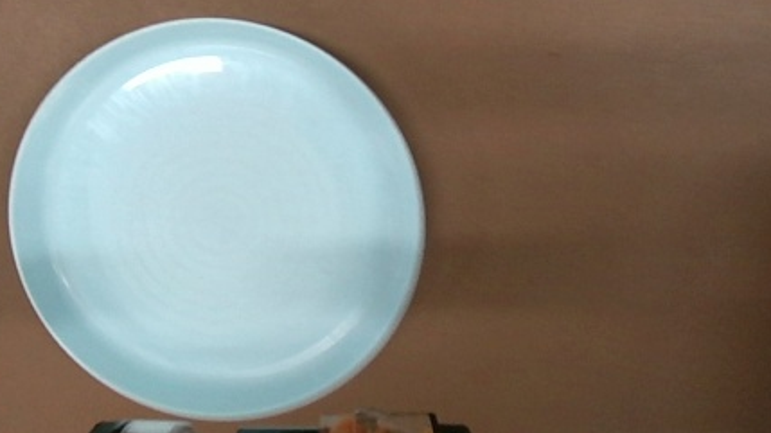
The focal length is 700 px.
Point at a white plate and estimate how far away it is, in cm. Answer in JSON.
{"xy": [216, 194], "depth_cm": 32.3}
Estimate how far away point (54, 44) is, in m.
0.31
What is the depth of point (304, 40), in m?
0.31
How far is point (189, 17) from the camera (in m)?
0.31
